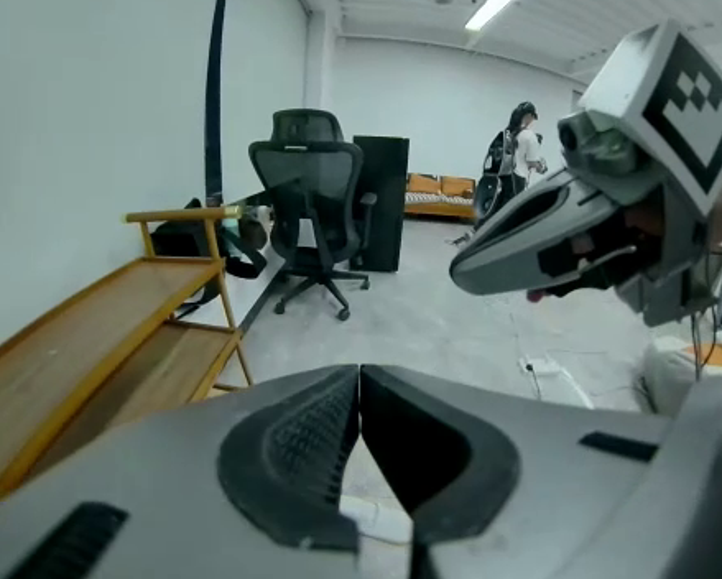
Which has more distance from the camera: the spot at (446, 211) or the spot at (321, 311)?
The spot at (446, 211)
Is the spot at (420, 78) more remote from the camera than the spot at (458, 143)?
No
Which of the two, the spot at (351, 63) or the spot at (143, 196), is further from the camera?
The spot at (351, 63)
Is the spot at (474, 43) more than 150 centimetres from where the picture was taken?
Yes
